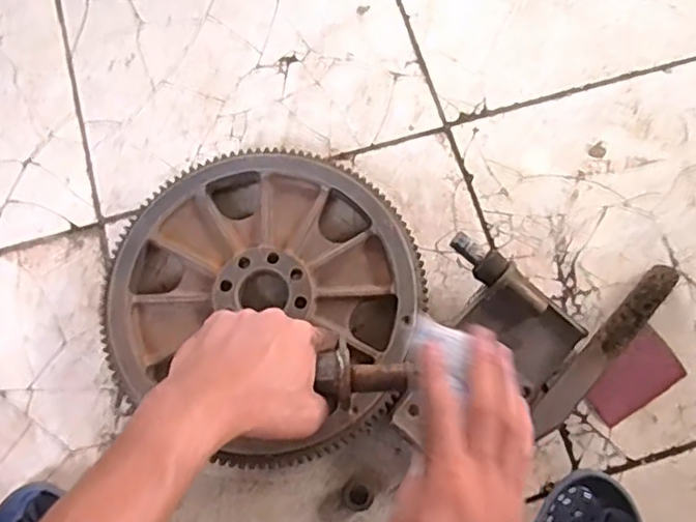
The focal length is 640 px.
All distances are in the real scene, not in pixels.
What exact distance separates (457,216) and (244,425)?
1.345ft

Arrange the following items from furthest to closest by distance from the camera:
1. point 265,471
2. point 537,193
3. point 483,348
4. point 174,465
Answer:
point 537,193
point 265,471
point 483,348
point 174,465

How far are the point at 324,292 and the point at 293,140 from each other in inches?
7.97

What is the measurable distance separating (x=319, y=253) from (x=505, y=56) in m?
0.33

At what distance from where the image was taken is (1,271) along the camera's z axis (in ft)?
2.34

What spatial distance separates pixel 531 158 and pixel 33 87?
0.60 m

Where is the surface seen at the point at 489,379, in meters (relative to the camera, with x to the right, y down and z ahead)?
(0.087, 0.073, 0.395)

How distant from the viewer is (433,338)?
407 mm

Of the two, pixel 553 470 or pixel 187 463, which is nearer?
pixel 187 463

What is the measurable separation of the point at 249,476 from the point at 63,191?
38.8 cm

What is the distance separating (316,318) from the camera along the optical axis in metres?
0.65

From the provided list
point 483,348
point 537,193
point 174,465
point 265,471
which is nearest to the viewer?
point 174,465

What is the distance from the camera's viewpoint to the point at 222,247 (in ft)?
2.19

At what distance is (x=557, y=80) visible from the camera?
0.75m

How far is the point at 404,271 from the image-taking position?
25.31 inches

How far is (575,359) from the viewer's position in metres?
0.65

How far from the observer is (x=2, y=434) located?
2.143ft

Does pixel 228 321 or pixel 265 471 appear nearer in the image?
pixel 228 321

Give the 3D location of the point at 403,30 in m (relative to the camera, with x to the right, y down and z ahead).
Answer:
(0.067, -0.278, 0.777)

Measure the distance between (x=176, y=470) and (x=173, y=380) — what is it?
0.198 feet

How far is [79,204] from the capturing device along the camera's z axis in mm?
738

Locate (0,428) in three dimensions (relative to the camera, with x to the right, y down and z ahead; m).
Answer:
(-0.353, 0.170, 0.655)
